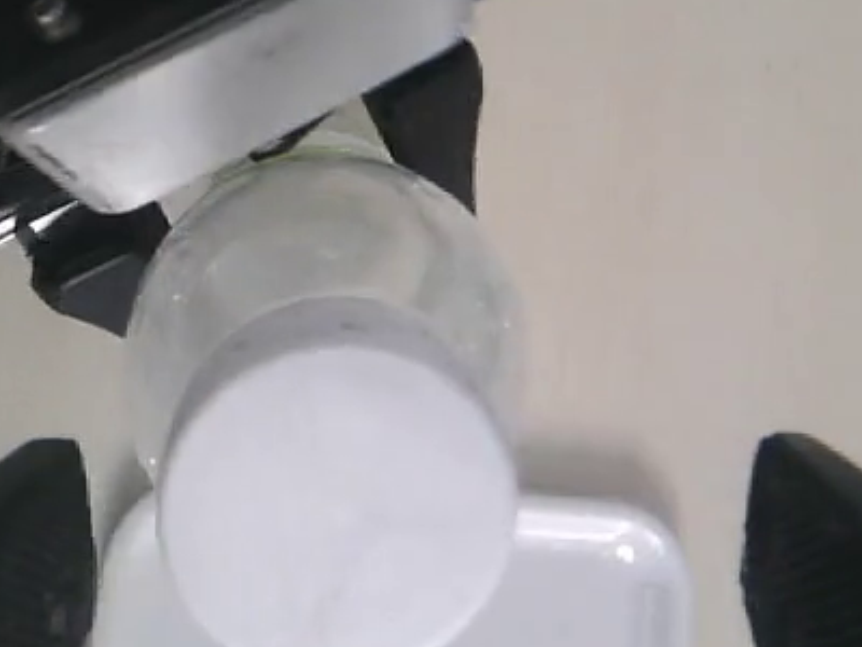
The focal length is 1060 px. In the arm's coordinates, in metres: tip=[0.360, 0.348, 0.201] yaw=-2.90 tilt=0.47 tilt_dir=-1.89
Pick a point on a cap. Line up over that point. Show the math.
Cap: pixel (332, 488)
Where the gripper would land: (424, 514)
Offset right in the image ~ -0.013 m
Offset up in the image ~ 0.005 m
Image right, in the arm's axes = (cos(yaw), sin(yaw)) = (cos(-2.90), sin(-2.90)) = (-0.971, -0.239)
Image up, in the arm's axes = (-sin(yaw), cos(yaw)) = (0.239, -0.971)
Move = offset right * image right + offset up * image up = -0.013 * (-0.971, -0.239) + 0.005 * (0.239, -0.971) = (0.014, -0.002) m
Target = tip + move = (0.360, 0.348) + (0.014, -0.002) = (0.374, 0.346) m
Length of the move = sqrt(0.014**2 + (-0.002)**2) = 0.014 m
Lined up before the move (within 0.02 m)? 0.014 < 0.02, so yes
